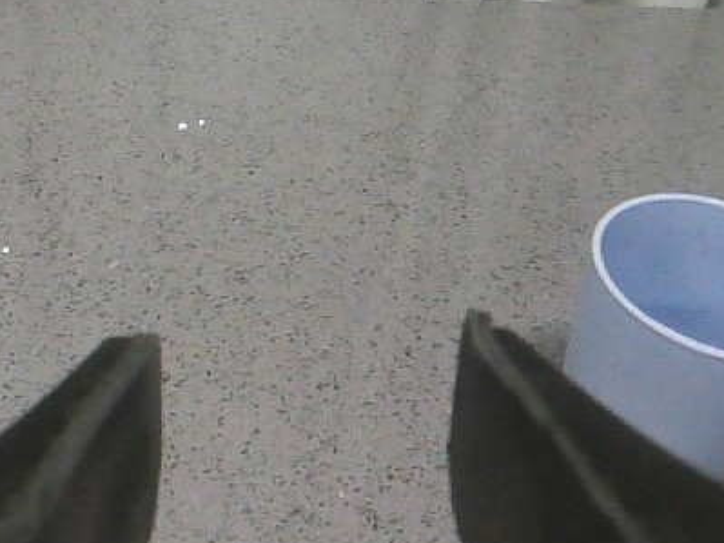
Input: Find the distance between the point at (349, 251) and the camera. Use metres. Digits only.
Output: 0.44
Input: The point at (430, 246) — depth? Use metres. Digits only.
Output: 0.45
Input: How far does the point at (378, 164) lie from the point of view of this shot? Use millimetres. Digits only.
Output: 499
